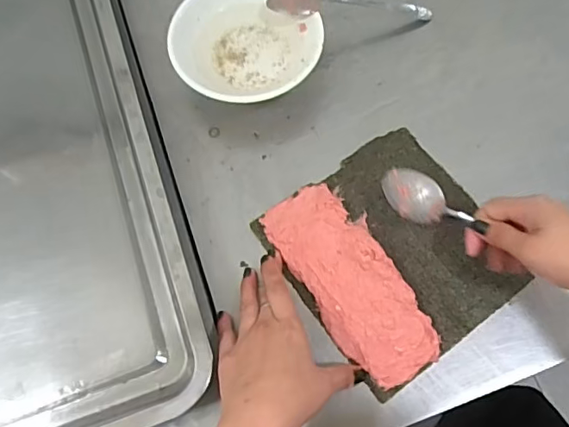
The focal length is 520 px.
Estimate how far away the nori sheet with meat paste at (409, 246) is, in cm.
46.8
